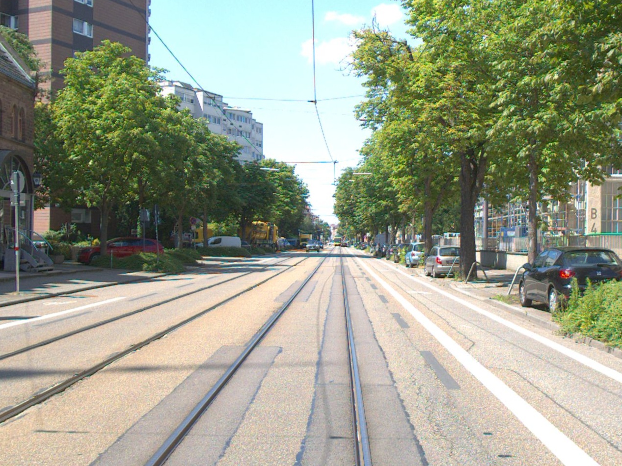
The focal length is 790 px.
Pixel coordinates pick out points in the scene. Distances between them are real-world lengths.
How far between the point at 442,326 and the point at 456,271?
17734 millimetres

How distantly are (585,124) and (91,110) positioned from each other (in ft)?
88.3

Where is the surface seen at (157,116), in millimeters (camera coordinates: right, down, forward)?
(-7661, -5583, 40408)

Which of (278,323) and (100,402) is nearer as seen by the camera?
(100,402)

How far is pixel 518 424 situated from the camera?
21.5 feet

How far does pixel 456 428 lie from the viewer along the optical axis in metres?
6.33

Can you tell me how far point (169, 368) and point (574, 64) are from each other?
26.5ft

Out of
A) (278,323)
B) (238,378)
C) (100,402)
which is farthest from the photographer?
(278,323)

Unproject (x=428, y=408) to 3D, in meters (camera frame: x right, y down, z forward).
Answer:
(1.08, 1.53, 7.17)

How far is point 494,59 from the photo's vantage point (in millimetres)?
20615

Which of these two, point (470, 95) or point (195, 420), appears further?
point (470, 95)

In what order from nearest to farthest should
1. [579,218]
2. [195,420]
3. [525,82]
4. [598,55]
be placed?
[195,420], [598,55], [525,82], [579,218]

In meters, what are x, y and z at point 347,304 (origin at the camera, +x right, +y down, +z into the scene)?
(0.91, 1.70, 19.77)

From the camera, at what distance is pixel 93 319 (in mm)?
15473

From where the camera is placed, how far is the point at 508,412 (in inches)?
277

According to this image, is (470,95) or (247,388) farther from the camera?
(470,95)

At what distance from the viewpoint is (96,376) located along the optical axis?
8.89 meters

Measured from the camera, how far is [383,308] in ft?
59.0

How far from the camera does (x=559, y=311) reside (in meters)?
15.3

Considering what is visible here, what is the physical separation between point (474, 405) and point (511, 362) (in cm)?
313

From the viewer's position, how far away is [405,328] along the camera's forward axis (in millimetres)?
13836

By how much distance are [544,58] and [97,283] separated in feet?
62.6

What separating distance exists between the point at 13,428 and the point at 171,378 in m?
2.38
